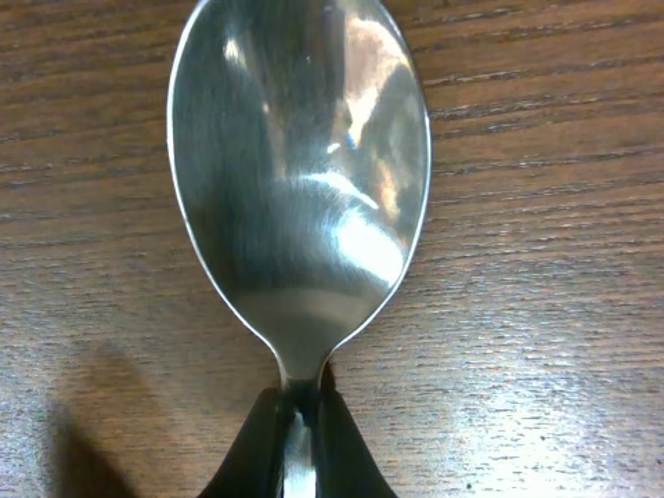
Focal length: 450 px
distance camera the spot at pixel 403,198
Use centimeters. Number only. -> 8.3
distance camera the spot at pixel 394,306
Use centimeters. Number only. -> 9.0
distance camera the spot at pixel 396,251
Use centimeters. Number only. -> 8.5
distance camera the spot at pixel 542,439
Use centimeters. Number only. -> 9.7
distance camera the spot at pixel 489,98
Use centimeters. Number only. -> 7.9
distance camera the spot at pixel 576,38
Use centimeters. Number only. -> 7.6
